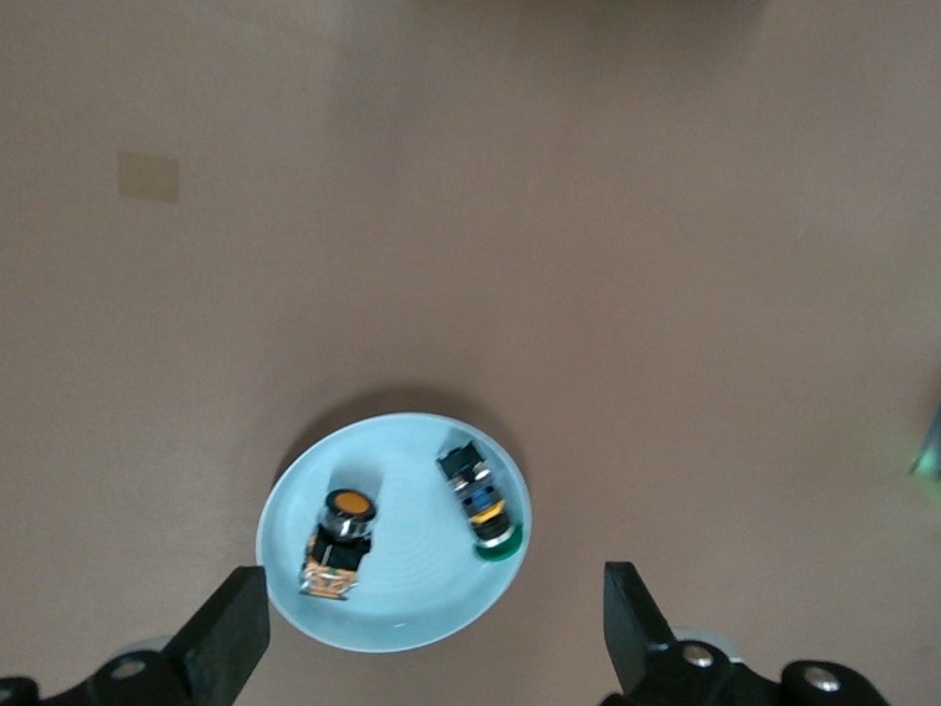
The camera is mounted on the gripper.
Suppose the orange switch located at column 337, row 542 and the black switch located at column 482, row 502 switched positions. On which side of the orange switch located at column 337, row 542 would the black switch located at column 482, row 502 then be, right or left?
left
To pan the camera from the black switch located at column 482, row 502 toward the orange switch located at column 337, row 542, which way should it turn, right or left?
left
